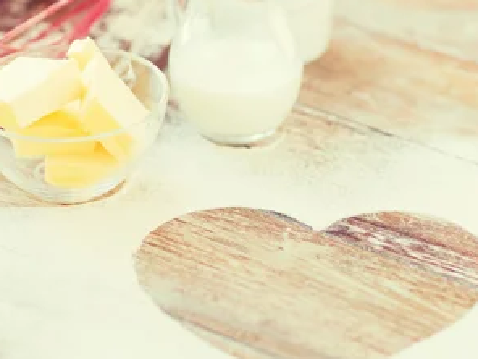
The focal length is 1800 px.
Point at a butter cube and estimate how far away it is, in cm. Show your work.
Location: (109, 102)
Endpoints: (79, 41), (133, 156)
Apparent size = √((133 − 79)² + (156 − 41)²) = 127 px
Real size ≈ 6.3 cm
Depth = focal length × real size / apparent size = 1800 × 6.3 / 127 = 89.3 cm
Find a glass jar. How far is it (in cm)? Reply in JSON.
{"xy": [233, 41], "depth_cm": 95.7}
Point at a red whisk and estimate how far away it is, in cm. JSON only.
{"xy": [71, 4], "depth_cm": 107.8}
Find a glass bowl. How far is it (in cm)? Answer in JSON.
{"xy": [75, 152], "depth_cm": 89.1}
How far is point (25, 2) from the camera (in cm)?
108.6
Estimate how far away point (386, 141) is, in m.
0.979
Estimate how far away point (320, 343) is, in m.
0.834
